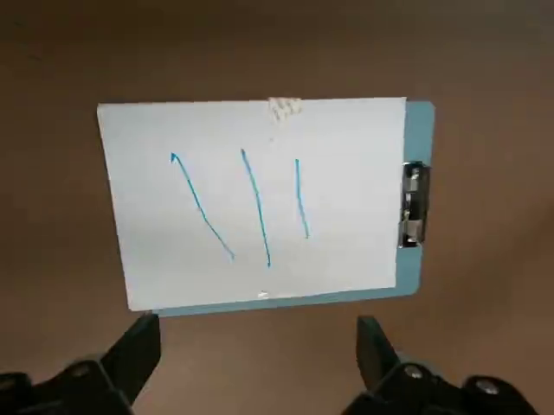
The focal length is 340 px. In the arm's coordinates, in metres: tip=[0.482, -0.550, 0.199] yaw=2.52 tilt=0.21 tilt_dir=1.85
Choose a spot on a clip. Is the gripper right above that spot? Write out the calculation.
Clip: at (414, 216)
Spot straight below the gripper: (242, 212)
Error right in the image ~ 0.192 m
Error up in the image ~ -0.012 m
Image right, in the arm's axes = (cos(yaw), sin(yaw)) = (cos(2.52), sin(2.52)) = (-0.813, 0.582)
Image up, in the arm's axes = (-sin(yaw), cos(yaw)) = (-0.582, -0.813)
Move = error right * image right + error up * image up = 0.192 * (-0.813, 0.582) + (-0.012) * (-0.582, -0.813) = (-0.149, 0.121) m
Target = tip + move = (0.482, -0.550) + (-0.149, 0.121) = (0.333, -0.429) m
Length of the move = sqrt((-0.149)**2 + 0.121**2) = 0.192 m
Lined up (within 0.02 m)? 0.192 >= 0.02, so no
